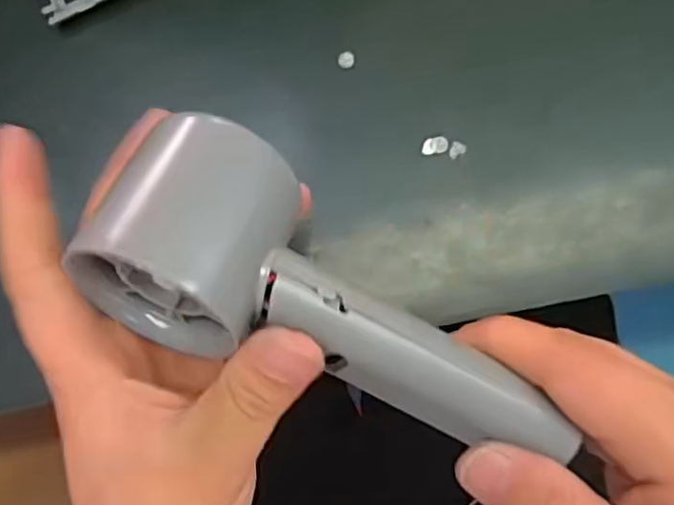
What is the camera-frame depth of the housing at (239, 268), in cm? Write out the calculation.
Opposite edges: (143, 144), (568, 464)
Physical size across the line of sight ≈ 15.8 cm
Size in pixels = √((568 - 143)² + (464 - 144)²) = 532 px
Focal length ≈ 690 px
Distance from the camera = focal length · physical size / size in pixels = 690 · 15.8 / 532 = 20.5 cm
